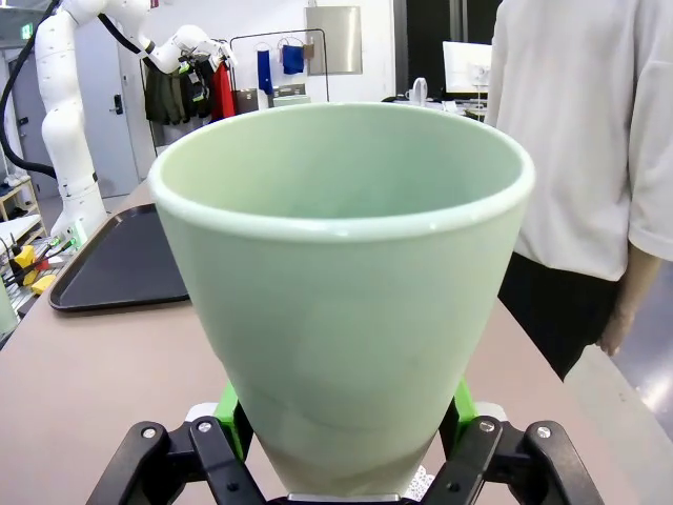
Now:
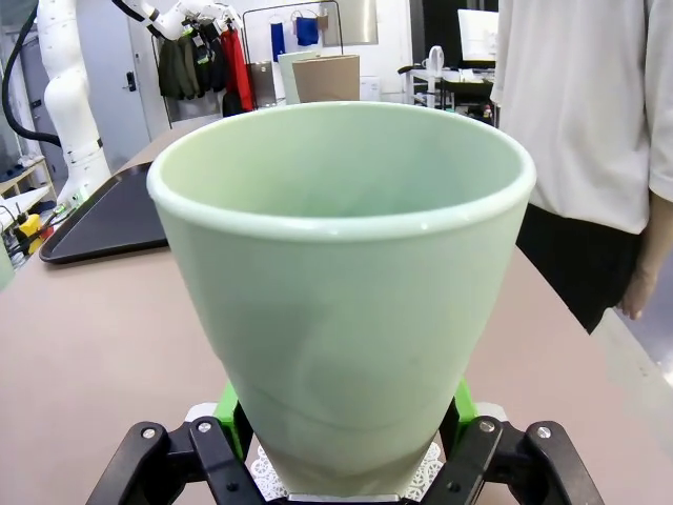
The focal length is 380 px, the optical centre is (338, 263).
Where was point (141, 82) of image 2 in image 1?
[128, 105]
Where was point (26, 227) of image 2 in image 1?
[21, 259]
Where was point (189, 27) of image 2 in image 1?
[186, 64]
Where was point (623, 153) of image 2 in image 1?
[605, 205]
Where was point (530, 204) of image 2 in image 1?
[516, 253]
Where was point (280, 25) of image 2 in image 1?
[266, 53]
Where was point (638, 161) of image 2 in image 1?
[619, 215]
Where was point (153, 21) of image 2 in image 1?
[148, 54]
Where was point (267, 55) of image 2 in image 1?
[253, 82]
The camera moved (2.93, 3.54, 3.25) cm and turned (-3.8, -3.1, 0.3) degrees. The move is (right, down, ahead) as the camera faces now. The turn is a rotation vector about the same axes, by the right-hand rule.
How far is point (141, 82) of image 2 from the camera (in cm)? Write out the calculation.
Same point in image 1: (128, 105)
Lens distortion: too large to triangulate
Depth by eye ≈ 332.2 cm
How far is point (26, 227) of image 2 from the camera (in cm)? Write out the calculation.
Same point in image 1: (21, 259)
Lens distortion: too large to triangulate
Depth by eye ≈ 72.0 cm
